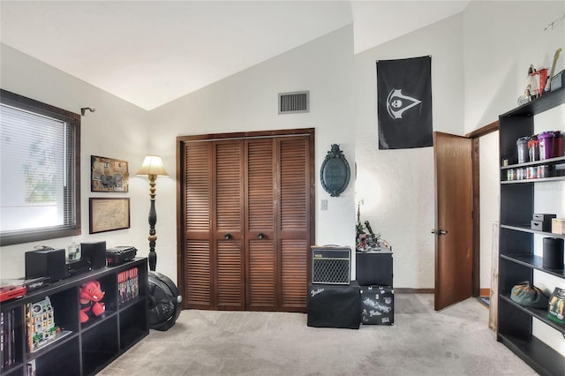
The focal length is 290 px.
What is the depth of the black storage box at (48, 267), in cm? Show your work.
Edges: (24, 265), (66, 265)
Real size ≈ 27.6 cm
Size in the image = 66 - 24 = 42 px
Distance = focal length * real size / size in the image = 290 * 27.6 / 42 = 190.6 cm
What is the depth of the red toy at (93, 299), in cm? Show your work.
Edges: (86, 282), (88, 321)
Real size ≈ 29.9 cm
Size in the image = sqrt((88 - 86)^2 + (321 - 282)^2) = 39 px
Distance = focal length * real size / size in the image = 290 * 29.9 / 39 = 222.3 cm
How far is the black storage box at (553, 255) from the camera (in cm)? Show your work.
Edges: (553, 237), (553, 270)
Real size ≈ 24.4 cm
Size in the image = 270 - 237 = 33 px
Distance = focal length * real size / size in the image = 290 * 24.4 / 33 = 214.4 cm
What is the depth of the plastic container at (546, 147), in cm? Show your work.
Edges: (546, 131), (548, 158)
Real size ≈ 20.2 cm
Size in the image = sqrt((548 - 546)^2 + (158 - 131)^2) = 27 px
Distance = focal length * real size / size in the image = 290 * 20.2 / 27 = 217.0 cm
